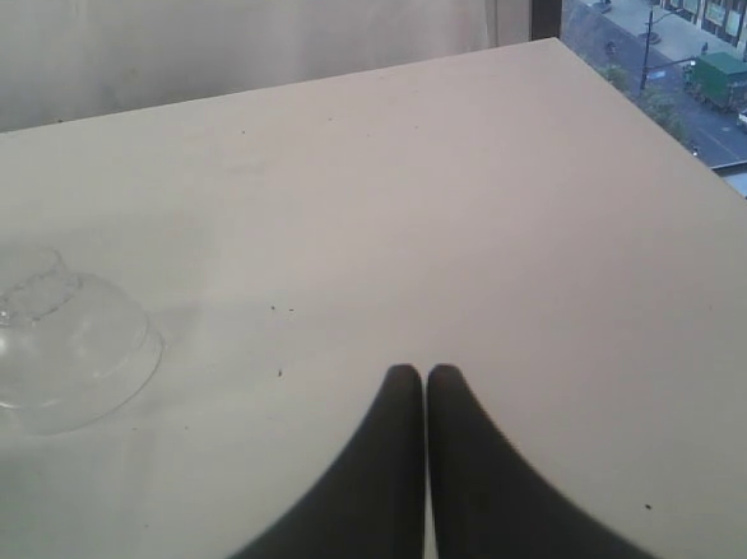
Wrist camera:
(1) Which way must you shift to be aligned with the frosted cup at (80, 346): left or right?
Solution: Left.
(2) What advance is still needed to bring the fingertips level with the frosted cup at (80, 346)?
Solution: Approx. 8.2 inches.
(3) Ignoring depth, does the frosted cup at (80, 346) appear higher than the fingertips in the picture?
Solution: Yes.
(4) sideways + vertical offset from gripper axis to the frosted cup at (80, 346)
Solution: Left: 6.9 inches / down: 3.5 inches.
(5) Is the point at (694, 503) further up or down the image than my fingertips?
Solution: Down.
